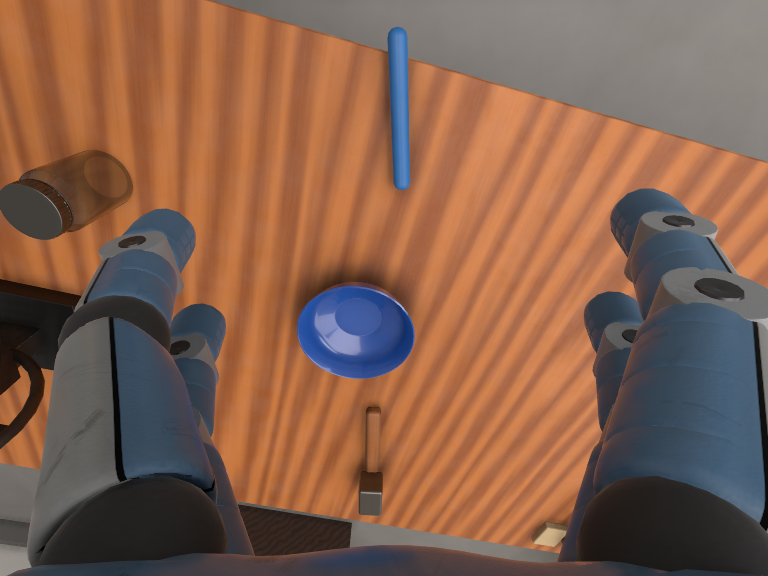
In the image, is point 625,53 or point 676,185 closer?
point 676,185

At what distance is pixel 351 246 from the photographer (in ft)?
1.898

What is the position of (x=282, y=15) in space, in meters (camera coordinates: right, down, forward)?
(-0.278, -0.747, 1.076)

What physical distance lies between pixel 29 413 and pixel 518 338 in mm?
720

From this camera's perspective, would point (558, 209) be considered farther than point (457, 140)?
Yes

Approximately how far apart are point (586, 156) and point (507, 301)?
233 mm

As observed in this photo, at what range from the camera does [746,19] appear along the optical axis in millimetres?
1050

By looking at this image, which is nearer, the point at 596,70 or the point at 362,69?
the point at 362,69

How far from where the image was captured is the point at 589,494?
0.265 feet

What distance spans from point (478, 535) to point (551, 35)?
1352mm

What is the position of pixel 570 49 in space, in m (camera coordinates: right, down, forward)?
(0.522, -0.667, 1.098)

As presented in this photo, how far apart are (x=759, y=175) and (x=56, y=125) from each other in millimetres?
904

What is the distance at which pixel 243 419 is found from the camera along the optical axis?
794 millimetres

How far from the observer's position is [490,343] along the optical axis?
26.33 inches

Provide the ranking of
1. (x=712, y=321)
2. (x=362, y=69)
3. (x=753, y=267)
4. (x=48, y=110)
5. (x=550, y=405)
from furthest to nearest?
(x=550, y=405) > (x=753, y=267) > (x=48, y=110) > (x=362, y=69) > (x=712, y=321)

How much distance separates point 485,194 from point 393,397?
0.416m

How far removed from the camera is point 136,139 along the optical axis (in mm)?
506

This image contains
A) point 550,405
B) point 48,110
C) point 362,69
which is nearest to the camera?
point 362,69

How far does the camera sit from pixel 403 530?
2517 millimetres

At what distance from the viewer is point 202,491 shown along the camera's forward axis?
2.00 inches

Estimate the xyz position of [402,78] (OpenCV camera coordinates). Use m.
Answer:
(0.021, -0.235, 0.441)

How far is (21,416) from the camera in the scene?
1.702 feet

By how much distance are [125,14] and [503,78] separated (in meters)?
0.997
